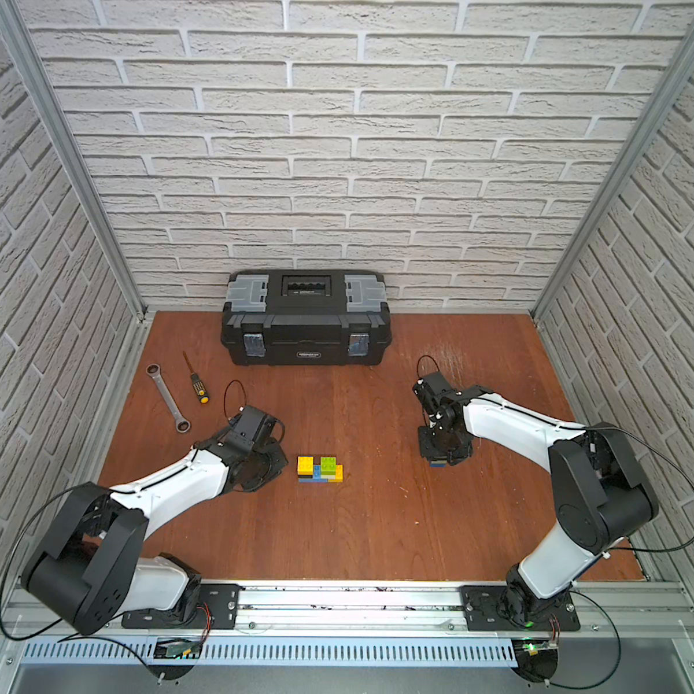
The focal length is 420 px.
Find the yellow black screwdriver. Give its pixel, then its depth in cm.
(199, 388), 102.5 cm
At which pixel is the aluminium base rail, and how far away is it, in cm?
(276, 611), 77.1 cm
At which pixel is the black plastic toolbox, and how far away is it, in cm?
(270, 317), 97.0 cm
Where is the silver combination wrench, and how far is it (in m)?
(181, 425), 0.986 m
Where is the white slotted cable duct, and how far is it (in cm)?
(104, 652), 71.4 cm
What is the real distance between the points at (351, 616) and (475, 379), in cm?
63.2
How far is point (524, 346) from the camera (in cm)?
116.0
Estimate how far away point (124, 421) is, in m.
1.00
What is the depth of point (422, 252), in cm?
111.9
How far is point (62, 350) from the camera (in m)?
0.90
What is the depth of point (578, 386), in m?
1.09
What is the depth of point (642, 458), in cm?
87.0
